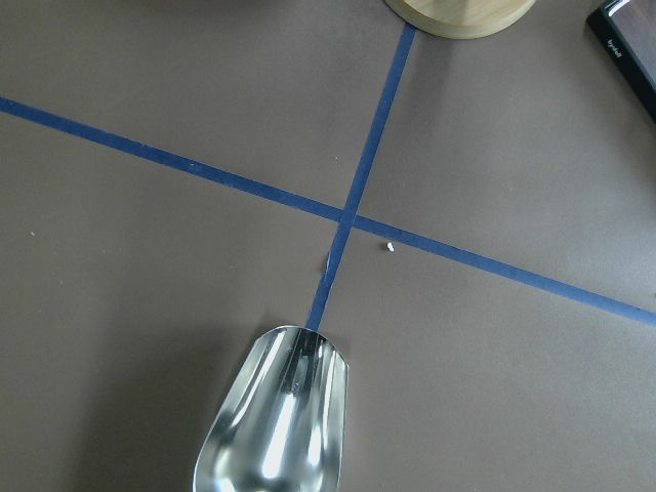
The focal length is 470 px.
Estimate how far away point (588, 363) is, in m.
0.372
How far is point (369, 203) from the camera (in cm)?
36.2
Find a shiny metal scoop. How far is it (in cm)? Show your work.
Pixel: (274, 440)
Opposite edges: (222, 407), (344, 415)
Size in pixels = √((344 − 222)² + (415 − 407)²) = 122 px
Actual size ≈ 8.8 cm
Distance from the camera = focal length × actual size / size in pixels = 470 × 8.8 / 122 = 33.9 cm
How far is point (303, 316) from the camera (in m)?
0.356
